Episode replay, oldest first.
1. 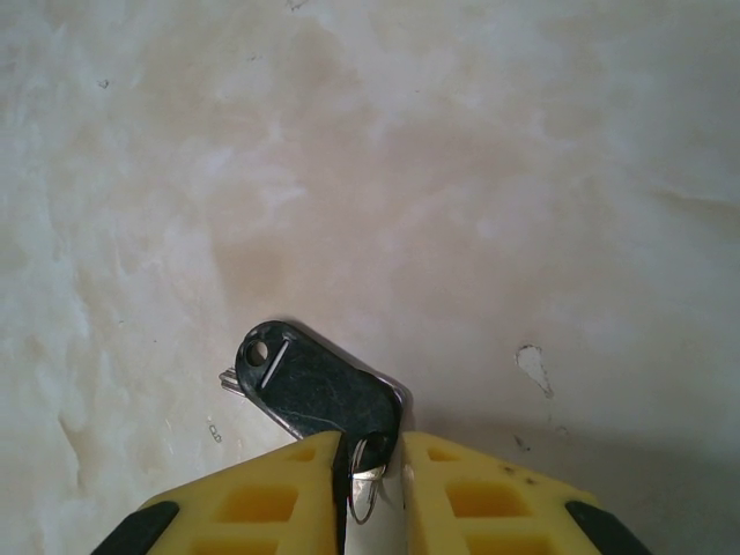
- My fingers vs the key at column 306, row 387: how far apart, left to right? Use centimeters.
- left: 1.6 centimetres
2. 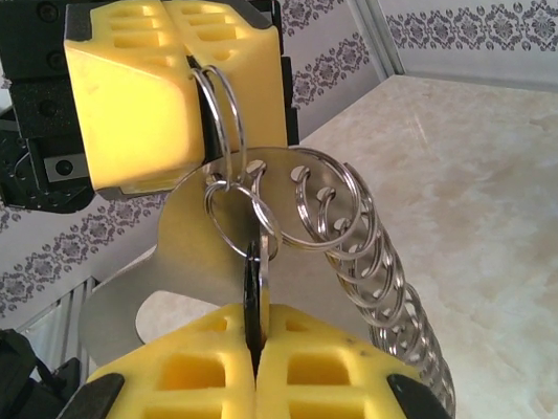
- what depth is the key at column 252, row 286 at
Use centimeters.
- approximately 7.9 centimetres
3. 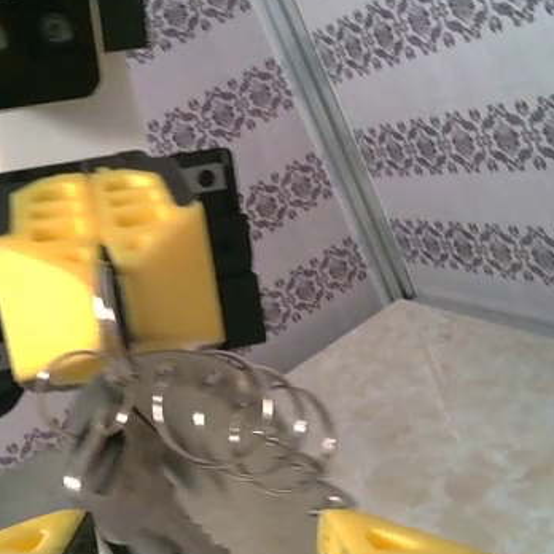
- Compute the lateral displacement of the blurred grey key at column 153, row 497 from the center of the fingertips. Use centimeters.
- left: 0.9 centimetres
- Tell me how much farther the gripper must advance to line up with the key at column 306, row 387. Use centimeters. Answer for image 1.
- approximately 2.2 centimetres
